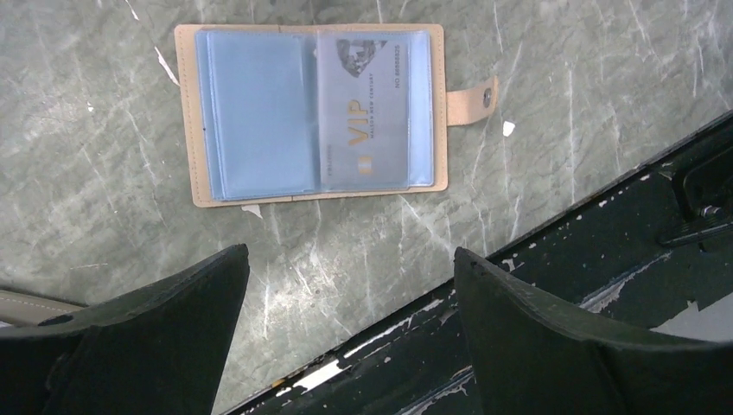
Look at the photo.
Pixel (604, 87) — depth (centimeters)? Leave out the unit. 25.8
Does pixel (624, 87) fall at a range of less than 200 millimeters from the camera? No.
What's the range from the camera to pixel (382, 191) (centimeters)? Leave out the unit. 24.1
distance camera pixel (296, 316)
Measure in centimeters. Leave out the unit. 25.0
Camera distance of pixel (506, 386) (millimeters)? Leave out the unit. 94
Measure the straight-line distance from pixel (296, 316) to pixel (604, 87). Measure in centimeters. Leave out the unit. 26.4
